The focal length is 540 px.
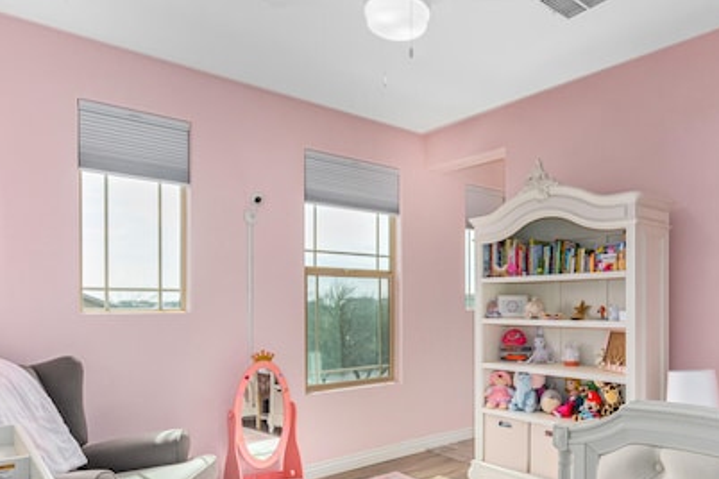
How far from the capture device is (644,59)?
2.97m

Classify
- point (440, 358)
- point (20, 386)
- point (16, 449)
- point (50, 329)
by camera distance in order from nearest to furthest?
1. point (16, 449)
2. point (20, 386)
3. point (50, 329)
4. point (440, 358)

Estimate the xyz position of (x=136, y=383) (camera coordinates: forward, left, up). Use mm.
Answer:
(3135, 1214, -810)

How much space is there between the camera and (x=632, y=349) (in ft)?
8.27

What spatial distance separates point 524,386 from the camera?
314 cm

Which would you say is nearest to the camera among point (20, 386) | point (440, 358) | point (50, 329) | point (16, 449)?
point (16, 449)

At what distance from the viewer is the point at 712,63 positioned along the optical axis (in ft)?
8.71

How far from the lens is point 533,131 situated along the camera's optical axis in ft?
11.8

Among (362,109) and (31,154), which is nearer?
(31,154)

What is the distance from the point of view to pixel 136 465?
101 inches

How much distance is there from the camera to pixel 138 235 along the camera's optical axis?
3324 millimetres

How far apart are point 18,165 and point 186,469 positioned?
1.70m

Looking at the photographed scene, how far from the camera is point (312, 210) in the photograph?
3917 millimetres

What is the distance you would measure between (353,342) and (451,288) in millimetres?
1015

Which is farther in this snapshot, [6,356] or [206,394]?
[206,394]

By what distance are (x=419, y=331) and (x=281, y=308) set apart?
1.19m

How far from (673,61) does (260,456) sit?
3.24 m

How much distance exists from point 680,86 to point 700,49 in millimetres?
193

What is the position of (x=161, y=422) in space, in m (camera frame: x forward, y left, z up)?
(3.17, 1.11, -1.05)

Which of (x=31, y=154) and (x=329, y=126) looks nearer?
(x=31, y=154)

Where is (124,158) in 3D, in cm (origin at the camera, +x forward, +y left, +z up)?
(323, 126, 43)

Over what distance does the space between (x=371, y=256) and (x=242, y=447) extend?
1663mm

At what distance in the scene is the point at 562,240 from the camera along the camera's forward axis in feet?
10.4
